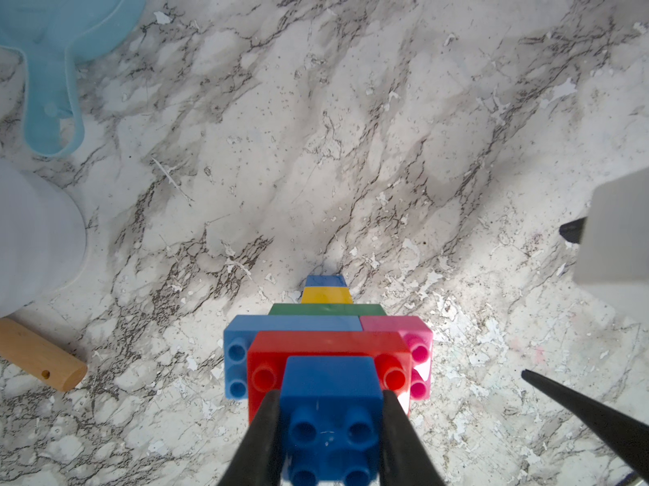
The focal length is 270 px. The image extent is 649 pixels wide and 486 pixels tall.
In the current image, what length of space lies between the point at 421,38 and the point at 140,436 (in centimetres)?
40.4

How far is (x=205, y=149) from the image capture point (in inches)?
8.87

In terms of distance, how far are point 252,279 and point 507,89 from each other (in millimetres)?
259

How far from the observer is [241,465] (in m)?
0.061

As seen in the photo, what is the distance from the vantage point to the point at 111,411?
243 mm

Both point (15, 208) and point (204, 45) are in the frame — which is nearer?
point (15, 208)

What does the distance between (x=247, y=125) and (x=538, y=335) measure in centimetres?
30.8

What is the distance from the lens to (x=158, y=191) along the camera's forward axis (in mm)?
227

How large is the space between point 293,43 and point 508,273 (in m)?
0.257

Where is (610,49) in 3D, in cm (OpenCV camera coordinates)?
(23.4, -14.8, 22.6)

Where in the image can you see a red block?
(331,343)

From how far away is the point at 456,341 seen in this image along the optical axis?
0.800 ft

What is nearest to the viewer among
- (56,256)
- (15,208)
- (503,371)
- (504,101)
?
(15,208)

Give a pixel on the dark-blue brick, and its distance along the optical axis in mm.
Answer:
[331,425], 70 mm

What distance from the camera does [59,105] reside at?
0.206 metres

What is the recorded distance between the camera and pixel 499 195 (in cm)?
23.4

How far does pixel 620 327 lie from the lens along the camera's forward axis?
24.6 cm

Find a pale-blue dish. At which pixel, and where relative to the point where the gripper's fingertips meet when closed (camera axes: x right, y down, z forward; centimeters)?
(44, 37), offset (-20.7, -19.5, 11.0)

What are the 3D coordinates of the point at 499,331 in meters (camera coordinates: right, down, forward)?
(0.158, 0.075, 0.244)

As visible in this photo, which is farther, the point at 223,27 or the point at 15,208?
the point at 223,27

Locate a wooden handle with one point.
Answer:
(34, 356)
